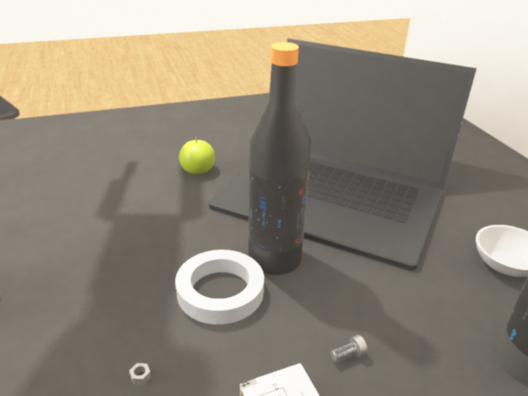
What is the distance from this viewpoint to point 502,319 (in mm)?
623

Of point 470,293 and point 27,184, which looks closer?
point 470,293

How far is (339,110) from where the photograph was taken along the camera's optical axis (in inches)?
35.71

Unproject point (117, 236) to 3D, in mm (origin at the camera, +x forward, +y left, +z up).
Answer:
(744, 219, -57)

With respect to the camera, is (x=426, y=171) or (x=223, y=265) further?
(x=426, y=171)

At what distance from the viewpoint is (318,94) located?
0.919m

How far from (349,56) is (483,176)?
33.3cm

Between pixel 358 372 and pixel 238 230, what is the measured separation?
0.294m

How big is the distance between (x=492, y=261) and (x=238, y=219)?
371 mm

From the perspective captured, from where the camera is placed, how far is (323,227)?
0.756m

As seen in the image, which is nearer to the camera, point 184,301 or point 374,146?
point 184,301

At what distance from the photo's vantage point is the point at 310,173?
88.7 centimetres

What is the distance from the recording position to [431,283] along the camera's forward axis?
675mm

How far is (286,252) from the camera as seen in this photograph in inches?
26.06

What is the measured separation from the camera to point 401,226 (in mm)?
762

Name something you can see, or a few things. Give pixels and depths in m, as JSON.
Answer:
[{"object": "bowl", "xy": [504, 249], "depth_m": 0.732}, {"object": "bolt", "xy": [351, 349], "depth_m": 0.559}]

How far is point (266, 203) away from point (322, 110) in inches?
14.12

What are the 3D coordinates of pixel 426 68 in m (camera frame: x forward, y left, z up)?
(0.840, -0.275, 0.218)
